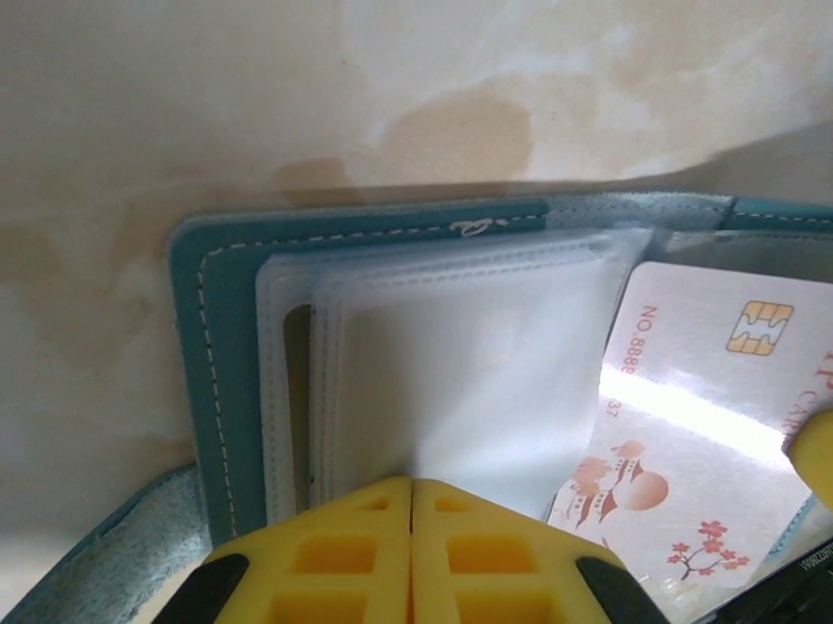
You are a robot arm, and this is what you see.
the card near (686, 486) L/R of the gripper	right
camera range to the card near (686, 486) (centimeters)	11.7
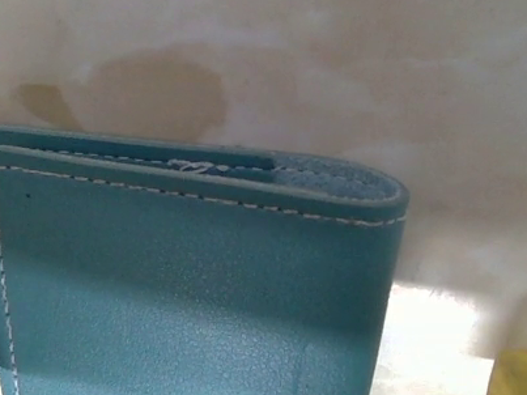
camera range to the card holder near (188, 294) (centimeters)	8.4
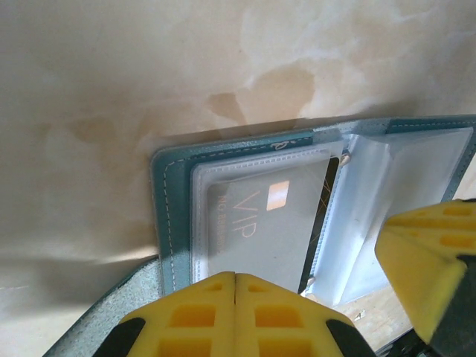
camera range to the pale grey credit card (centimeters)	10.8
